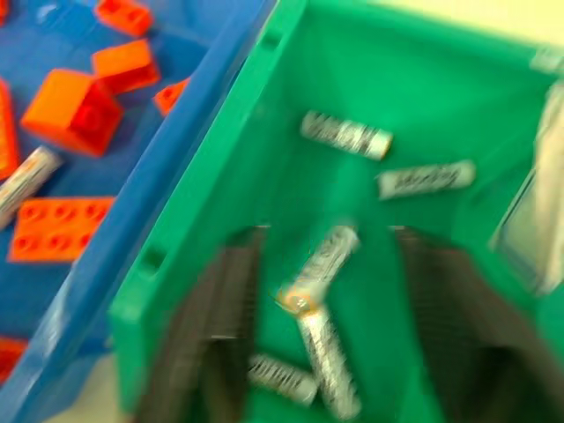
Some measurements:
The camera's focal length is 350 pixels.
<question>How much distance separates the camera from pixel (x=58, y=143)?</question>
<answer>21 centimetres</answer>
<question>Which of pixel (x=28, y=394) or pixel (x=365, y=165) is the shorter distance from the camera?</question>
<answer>pixel (x=28, y=394)</answer>
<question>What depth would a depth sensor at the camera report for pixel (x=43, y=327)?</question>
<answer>11 centimetres</answer>
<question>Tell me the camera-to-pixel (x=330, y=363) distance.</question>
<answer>16 centimetres</answer>
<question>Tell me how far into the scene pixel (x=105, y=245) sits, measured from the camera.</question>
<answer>12 centimetres</answer>
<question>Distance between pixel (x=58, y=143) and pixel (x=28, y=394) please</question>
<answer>15 centimetres</answer>
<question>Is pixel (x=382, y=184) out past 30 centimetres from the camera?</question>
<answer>no</answer>
